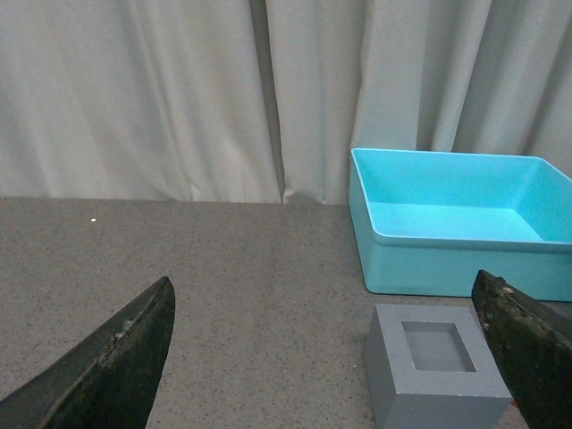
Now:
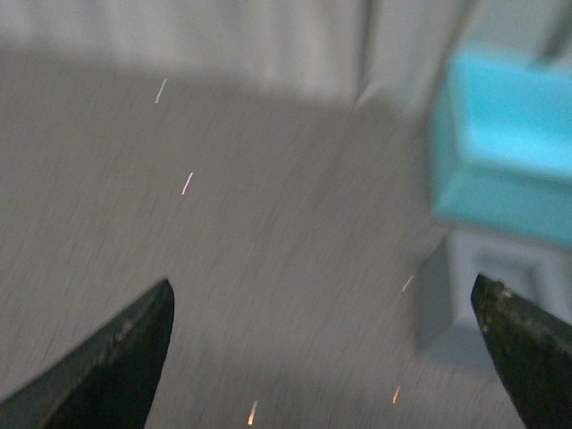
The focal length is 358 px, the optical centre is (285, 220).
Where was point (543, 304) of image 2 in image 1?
[470, 357]
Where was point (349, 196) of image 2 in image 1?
[287, 288]
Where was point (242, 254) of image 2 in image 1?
[190, 366]
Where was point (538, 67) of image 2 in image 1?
[421, 154]
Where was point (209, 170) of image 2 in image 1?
[149, 286]
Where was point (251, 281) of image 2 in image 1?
[202, 393]
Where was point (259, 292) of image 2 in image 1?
[212, 403]
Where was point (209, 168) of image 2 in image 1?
[149, 284]
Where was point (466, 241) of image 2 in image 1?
[393, 312]
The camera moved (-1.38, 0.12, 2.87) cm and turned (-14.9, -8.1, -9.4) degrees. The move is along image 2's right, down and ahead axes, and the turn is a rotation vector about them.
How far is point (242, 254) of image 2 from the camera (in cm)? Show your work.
In image 1: (190, 366)
Lens distortion: small
With the camera's turn undone = (190, 366) rotated by (14.9, 8.1, 9.4) degrees = (234, 252)
Parallax in x = 234 - 242 = -8 px, too small to triangulate
Estimated depth ≈ 38.1 cm
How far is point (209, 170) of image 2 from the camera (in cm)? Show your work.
In image 1: (149, 286)
Lens distortion: small
With the camera's turn undone = (149, 286) rotated by (14.9, 8.1, 9.4) degrees = (204, 174)
Parallax in x = 204 - 209 = -5 px, too small to triangulate
Estimated depth ≈ 46.3 cm
